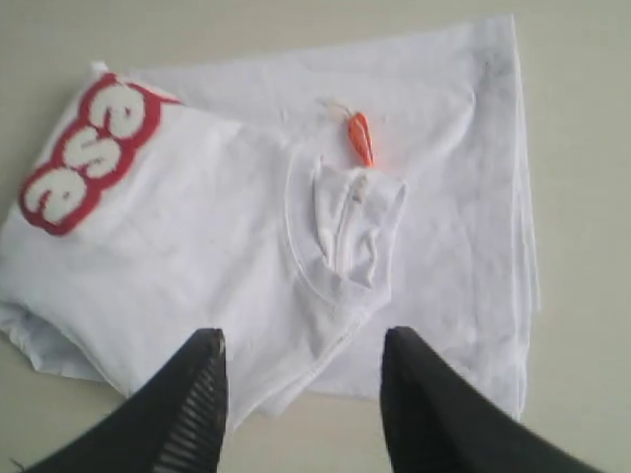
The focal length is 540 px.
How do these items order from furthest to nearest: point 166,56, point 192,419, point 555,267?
1. point 166,56
2. point 555,267
3. point 192,419

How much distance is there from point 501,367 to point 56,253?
0.303 metres

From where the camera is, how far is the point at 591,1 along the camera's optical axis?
377mm

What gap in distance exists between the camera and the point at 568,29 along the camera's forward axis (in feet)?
1.224

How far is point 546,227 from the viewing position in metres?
0.328

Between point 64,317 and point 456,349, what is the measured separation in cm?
25.7

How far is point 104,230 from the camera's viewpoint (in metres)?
0.377

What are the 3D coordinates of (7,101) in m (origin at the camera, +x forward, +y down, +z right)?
(0.484, -0.123, -0.281)

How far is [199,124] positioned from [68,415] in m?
0.225

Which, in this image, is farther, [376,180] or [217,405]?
[376,180]

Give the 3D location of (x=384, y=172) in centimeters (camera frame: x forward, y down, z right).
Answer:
(36.6, -4.3, 4.7)

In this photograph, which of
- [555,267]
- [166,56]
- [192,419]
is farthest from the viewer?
[166,56]

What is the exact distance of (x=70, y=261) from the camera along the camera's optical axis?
1.234 ft

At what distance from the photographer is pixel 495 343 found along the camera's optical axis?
1.021 ft

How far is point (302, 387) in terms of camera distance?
0.329 meters

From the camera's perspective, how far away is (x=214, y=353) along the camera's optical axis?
0.103 metres

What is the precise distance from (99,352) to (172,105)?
0.189 meters

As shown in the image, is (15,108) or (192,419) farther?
(15,108)

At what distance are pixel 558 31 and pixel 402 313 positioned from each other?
225mm

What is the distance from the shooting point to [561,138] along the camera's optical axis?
0.345 meters

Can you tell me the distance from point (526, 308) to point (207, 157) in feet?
0.799

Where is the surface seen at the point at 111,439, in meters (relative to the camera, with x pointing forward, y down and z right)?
(0.074, 0.028, -0.028)

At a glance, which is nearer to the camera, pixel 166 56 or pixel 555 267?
pixel 555 267
